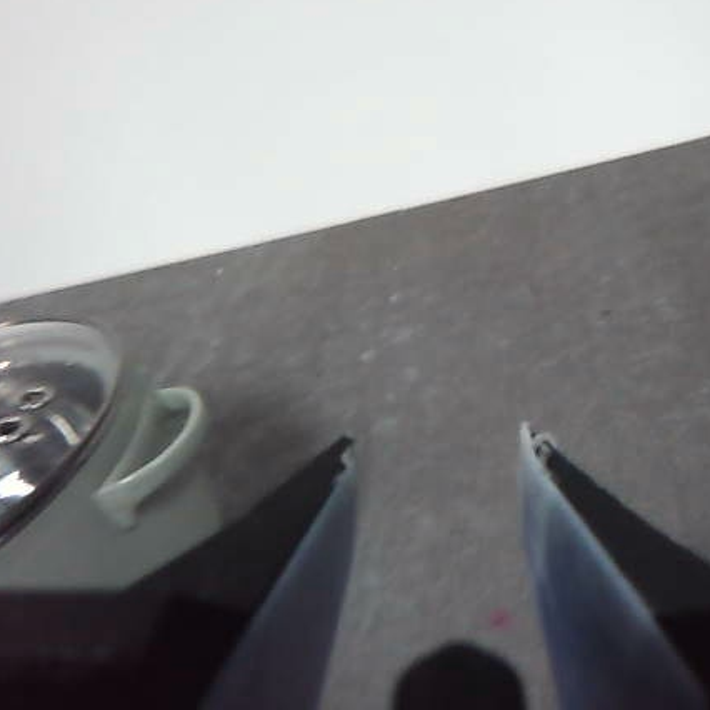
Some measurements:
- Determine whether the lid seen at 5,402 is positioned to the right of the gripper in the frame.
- No.
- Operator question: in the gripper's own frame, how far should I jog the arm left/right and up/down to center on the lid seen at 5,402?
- Left 24.6 cm / down 12.8 cm.
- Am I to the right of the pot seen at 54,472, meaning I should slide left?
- Yes.
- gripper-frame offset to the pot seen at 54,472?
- Left 16.5 cm / down 10.5 cm / forward 16.3 cm.
